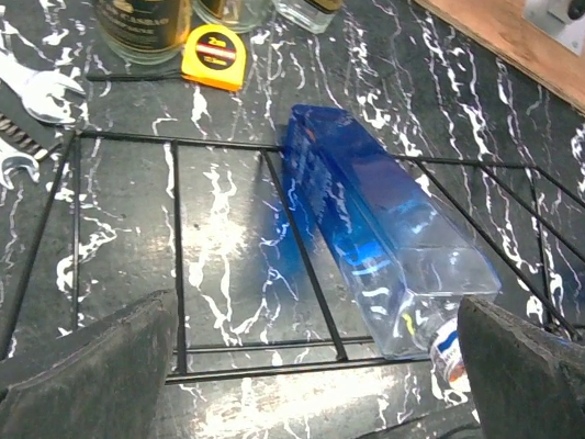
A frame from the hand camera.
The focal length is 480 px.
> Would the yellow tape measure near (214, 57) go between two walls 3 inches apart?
Yes
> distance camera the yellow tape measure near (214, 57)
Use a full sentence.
Seen from the camera, the yellow tape measure near (214, 57) lies at a depth of 44.9 centimetres.
